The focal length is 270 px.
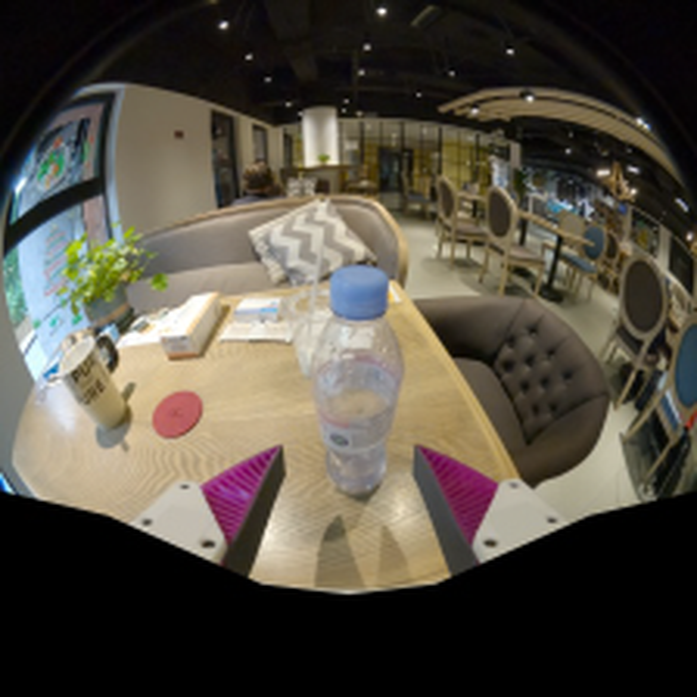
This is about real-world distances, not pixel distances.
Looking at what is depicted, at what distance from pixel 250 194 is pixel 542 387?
1.803 metres

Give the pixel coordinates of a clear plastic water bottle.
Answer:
(356,390)

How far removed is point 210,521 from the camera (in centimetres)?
6.9

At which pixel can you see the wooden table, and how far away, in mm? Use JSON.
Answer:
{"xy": [468, 437], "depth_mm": 307}

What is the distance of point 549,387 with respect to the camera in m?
0.559

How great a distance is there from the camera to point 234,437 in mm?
309

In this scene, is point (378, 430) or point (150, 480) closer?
point (378, 430)

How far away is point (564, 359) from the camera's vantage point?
20.80 inches

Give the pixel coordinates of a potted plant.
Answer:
[94,281]

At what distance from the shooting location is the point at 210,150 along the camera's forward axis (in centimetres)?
240.1

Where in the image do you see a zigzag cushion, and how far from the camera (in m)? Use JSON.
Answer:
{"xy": [309, 241], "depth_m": 1.181}

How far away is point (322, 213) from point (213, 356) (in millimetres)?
1052

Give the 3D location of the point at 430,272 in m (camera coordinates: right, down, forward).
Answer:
(0.834, -0.773, 2.655)

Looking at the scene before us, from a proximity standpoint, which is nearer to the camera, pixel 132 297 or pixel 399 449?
pixel 399 449

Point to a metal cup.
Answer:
(94,381)

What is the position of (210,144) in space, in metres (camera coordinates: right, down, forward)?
(-1.795, -2.591, 2.350)

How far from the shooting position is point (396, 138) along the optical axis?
15.341 ft

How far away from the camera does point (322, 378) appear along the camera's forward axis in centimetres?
16.6

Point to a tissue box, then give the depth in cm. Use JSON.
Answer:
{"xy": [194, 322], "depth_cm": 43.6}

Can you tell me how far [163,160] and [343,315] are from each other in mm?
2777

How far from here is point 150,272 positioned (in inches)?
54.02

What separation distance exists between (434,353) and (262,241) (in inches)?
45.57

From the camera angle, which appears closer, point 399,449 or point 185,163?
point 399,449
